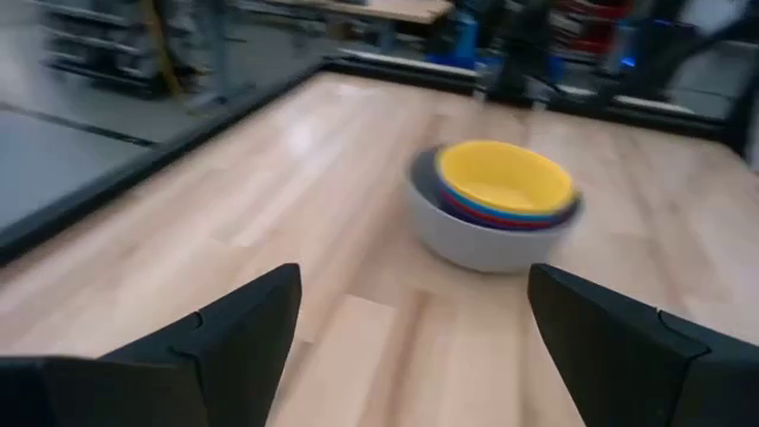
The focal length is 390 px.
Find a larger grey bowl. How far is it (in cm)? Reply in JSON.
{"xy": [486, 249], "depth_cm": 31.0}
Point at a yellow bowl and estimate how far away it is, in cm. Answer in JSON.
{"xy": [502, 176], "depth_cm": 38.6}
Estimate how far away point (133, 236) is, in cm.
33.2
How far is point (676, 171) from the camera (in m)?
0.548
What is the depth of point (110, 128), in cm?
203.9
